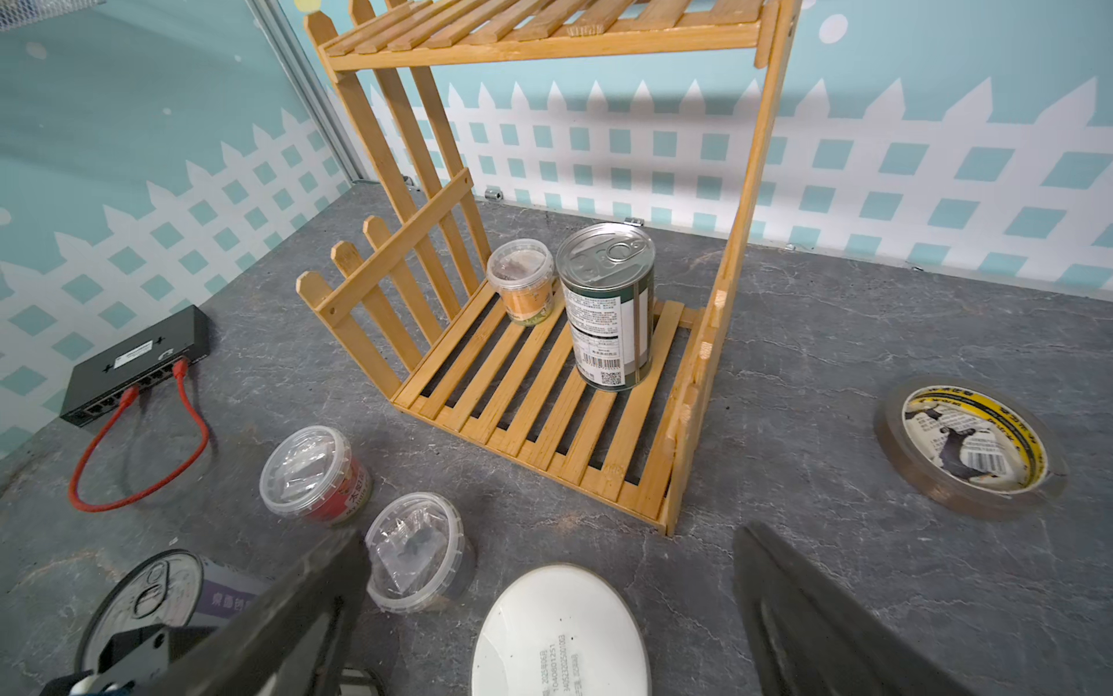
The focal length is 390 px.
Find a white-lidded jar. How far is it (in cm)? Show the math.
Pixel: (559, 640)
Edge pixels: (480, 629), (639, 629)
Span in the image = 639 - 480 = 159 px
Physical span ≈ 8.0 cm
Depth = focal length × physical span / span in the image = 390 × 8.0 / 159 = 19.6 cm
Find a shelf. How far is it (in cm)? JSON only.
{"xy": [542, 50], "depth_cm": 19.6}
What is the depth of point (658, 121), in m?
0.491
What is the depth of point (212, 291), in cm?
68.3
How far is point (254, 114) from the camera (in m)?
0.673
